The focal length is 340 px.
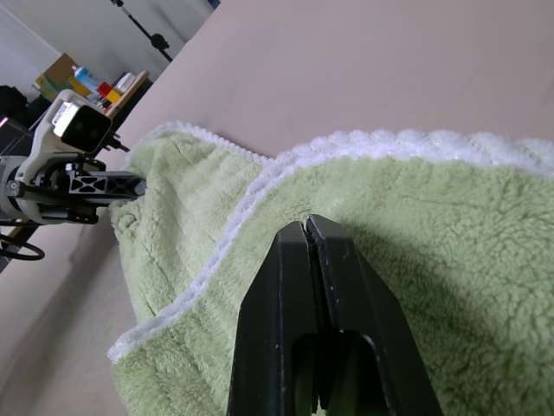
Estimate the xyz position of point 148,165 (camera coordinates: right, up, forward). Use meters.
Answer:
(-0.101, 0.033, 0.276)

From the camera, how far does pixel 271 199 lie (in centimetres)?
12.7

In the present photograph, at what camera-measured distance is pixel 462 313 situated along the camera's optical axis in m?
0.074

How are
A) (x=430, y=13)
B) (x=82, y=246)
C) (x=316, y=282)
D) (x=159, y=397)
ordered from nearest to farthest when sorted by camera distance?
(x=316, y=282)
(x=159, y=397)
(x=430, y=13)
(x=82, y=246)

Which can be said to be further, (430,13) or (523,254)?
(430,13)

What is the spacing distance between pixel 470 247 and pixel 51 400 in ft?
0.811

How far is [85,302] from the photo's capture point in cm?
25.4

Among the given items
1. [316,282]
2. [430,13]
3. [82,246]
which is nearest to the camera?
[316,282]

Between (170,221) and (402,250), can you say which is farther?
(170,221)

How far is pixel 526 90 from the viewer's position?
0.119 meters

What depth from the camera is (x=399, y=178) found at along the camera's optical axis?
98 millimetres

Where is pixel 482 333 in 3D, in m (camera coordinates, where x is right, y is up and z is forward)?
(0.043, -0.026, 0.070)

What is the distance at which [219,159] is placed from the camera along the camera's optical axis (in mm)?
210

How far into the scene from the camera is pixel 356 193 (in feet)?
0.340

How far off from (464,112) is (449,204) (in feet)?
0.200

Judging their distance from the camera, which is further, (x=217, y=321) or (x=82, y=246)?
(x=82, y=246)

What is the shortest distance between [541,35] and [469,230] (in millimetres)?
107

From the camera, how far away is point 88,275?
10.95 inches

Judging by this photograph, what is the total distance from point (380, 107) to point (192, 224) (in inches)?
4.33

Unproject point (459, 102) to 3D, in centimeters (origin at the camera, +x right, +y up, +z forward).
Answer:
(7.3, 4.0, 13.3)

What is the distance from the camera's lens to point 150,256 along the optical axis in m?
0.178

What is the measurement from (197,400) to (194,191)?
0.126 m
